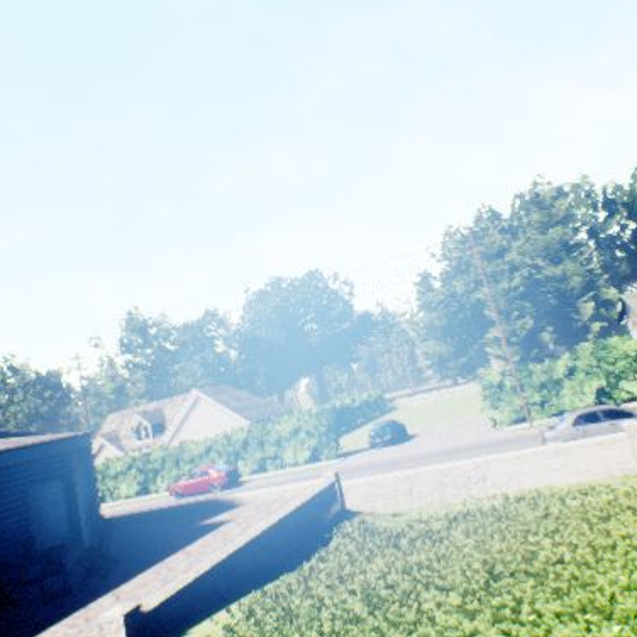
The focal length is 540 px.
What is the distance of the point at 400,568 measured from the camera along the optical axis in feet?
33.8

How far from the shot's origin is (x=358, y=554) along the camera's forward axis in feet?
40.8

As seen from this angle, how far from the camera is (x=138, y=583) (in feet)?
39.1

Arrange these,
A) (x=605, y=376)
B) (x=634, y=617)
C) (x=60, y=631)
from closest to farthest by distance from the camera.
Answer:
(x=634, y=617) → (x=60, y=631) → (x=605, y=376)

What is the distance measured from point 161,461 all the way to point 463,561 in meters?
37.1

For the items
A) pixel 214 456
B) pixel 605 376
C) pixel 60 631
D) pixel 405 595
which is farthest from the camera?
pixel 214 456

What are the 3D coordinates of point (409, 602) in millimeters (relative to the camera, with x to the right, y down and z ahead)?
(1279, 4068, 8235)

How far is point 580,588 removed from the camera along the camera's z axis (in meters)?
7.33

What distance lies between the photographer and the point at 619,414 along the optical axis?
806 inches

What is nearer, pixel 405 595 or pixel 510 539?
pixel 405 595

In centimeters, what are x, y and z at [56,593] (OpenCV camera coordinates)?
(-606, 630, 1265)

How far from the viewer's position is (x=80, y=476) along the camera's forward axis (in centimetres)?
1508

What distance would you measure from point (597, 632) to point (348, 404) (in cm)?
6096

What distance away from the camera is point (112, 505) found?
40.8 meters

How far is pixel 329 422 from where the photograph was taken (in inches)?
1516

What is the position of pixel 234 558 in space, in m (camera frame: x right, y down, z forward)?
(-1.81, 5.01, 11.73)

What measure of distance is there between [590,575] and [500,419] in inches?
1063

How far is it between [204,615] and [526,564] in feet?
18.5

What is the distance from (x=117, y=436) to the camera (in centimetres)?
5777

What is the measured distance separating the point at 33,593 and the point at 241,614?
6810 millimetres

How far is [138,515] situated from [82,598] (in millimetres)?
9076

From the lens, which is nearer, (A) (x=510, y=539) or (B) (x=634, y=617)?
(B) (x=634, y=617)

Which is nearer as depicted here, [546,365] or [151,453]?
[546,365]
